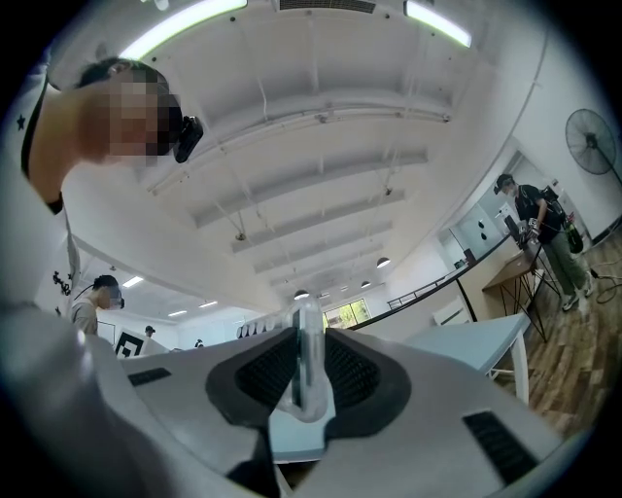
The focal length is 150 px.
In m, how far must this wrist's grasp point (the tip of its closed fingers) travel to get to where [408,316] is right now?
1.288

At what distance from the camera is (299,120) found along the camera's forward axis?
1590mm

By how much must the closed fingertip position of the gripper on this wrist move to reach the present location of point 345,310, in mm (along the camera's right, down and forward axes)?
(1891, 2993, 7383)

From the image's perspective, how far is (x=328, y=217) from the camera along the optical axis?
389.7cm

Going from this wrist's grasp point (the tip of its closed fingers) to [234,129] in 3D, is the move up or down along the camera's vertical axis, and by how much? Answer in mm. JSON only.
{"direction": "up", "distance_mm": 1609}

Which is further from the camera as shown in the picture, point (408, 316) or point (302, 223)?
point (302, 223)

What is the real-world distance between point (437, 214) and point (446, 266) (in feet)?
5.081

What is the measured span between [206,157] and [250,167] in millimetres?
720

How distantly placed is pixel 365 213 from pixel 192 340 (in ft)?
27.638

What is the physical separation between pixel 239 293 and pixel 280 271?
6.363ft

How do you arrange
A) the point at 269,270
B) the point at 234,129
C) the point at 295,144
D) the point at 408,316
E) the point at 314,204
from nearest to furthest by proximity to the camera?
the point at 408,316
the point at 234,129
the point at 295,144
the point at 314,204
the point at 269,270

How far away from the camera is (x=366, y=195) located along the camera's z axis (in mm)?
3704

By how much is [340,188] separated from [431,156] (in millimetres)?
2480

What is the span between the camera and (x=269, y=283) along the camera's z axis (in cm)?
590.0

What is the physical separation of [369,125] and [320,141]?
3.122 ft

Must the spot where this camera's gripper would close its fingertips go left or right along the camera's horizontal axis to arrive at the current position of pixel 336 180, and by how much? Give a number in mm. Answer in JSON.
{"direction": "right", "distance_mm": 534}

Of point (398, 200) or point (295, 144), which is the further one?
point (398, 200)

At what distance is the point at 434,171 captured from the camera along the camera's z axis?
8.790 feet

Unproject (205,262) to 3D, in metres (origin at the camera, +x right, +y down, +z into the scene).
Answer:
(-2.282, 0.173, 2.796)

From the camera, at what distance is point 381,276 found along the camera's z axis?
24.559 ft

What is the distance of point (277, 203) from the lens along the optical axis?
3033 mm

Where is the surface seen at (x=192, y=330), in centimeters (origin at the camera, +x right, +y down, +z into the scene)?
(-521.1, 337.4, 503.8)

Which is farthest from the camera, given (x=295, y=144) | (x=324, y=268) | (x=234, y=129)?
(x=324, y=268)

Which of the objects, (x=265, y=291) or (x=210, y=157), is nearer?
(x=210, y=157)

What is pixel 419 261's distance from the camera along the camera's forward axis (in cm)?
448.6

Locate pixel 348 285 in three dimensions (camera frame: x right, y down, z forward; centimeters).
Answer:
(201.0, 166.2, 754.2)

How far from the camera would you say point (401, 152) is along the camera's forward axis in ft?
8.484
